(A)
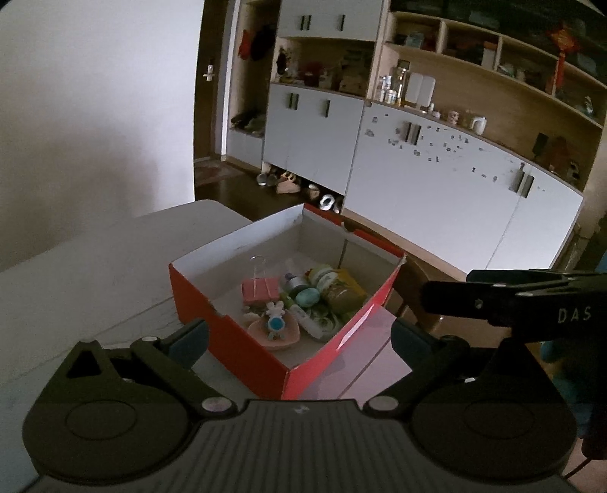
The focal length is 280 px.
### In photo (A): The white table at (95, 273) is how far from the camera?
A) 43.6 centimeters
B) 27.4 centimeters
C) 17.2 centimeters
A

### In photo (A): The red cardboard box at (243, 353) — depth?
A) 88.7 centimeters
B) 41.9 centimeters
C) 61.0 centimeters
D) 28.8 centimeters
D

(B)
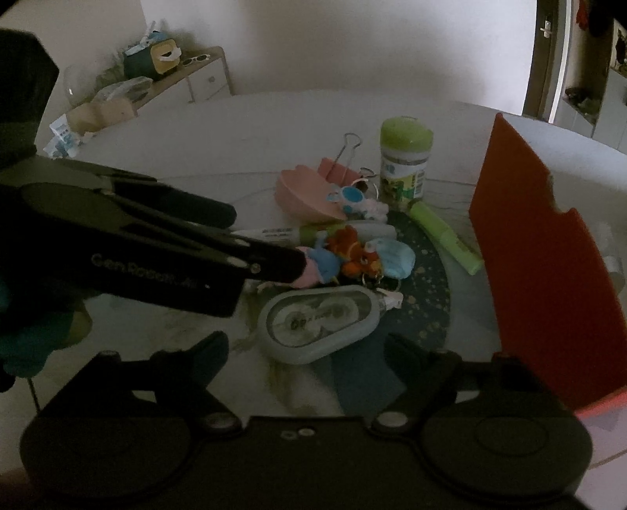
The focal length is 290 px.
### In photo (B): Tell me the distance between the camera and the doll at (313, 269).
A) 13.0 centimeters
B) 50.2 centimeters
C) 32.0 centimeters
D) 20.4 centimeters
D

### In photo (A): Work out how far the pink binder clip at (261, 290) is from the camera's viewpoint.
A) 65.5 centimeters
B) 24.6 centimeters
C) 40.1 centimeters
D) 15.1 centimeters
C

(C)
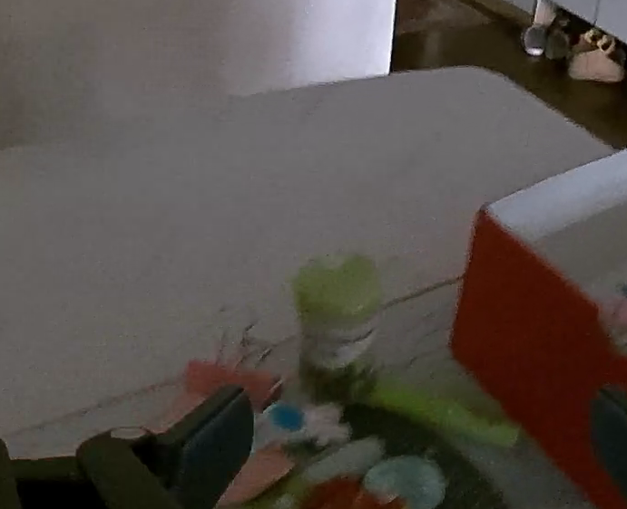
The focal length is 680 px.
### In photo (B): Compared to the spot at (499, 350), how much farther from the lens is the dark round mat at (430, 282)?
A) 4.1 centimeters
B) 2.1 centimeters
A

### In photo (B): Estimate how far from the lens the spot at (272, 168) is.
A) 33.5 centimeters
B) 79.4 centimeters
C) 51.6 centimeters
A

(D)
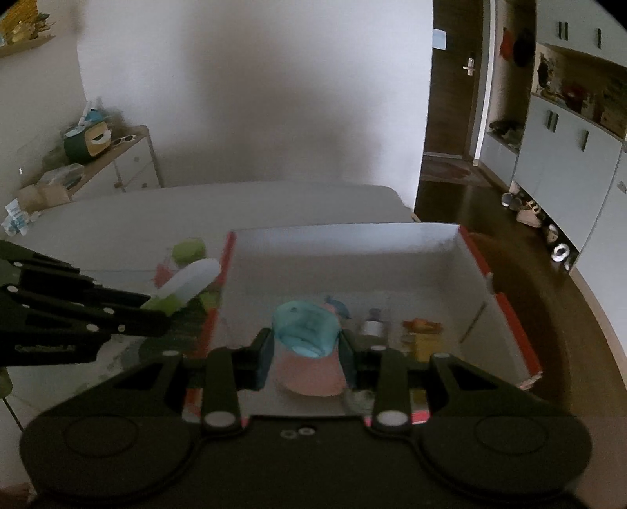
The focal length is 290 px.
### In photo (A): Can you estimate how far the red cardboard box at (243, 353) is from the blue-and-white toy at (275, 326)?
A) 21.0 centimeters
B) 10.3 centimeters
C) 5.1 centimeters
B

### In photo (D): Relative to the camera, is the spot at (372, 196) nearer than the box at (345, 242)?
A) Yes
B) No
B

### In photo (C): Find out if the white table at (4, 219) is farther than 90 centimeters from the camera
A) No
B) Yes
A

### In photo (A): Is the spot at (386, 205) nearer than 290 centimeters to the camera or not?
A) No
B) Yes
B

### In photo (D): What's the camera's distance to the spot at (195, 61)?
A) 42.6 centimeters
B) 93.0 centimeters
B

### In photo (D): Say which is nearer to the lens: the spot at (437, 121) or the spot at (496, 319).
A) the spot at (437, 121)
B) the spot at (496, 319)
B

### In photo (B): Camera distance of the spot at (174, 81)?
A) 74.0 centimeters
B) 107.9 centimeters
A

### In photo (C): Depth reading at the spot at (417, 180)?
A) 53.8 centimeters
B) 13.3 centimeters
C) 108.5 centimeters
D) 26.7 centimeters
A

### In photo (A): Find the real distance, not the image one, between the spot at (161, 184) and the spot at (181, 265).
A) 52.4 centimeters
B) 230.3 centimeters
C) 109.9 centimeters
C

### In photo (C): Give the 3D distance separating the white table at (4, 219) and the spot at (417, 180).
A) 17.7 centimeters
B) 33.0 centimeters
B

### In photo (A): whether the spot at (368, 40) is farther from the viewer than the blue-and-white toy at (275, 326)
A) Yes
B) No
A

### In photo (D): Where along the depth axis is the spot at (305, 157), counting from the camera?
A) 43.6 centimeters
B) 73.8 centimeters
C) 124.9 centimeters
C

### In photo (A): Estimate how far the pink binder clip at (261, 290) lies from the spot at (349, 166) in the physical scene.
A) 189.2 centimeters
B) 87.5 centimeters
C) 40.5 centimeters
A

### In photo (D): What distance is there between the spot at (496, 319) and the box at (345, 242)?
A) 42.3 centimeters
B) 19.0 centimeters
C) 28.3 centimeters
B

